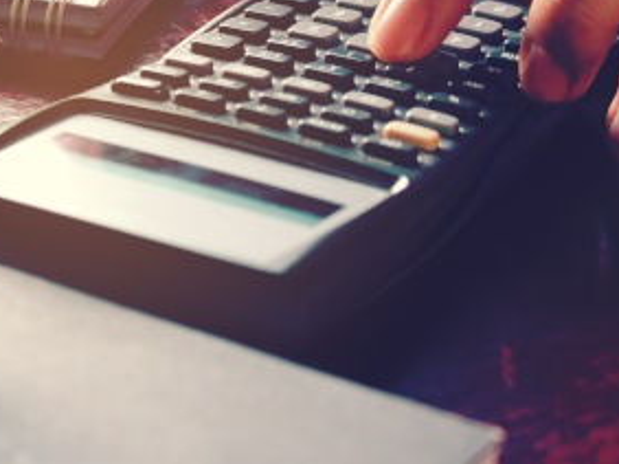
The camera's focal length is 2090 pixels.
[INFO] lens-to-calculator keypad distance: 41.2 centimeters
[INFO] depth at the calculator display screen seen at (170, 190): 37.2 centimeters
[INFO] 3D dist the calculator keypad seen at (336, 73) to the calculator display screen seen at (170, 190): 5.6 centimeters
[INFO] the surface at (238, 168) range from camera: 38.2 centimeters
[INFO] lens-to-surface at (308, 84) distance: 40.5 centimeters
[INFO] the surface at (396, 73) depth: 41.4 centimeters
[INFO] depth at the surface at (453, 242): 37.7 centimeters
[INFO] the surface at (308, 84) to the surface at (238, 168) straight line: 3.2 centimeters
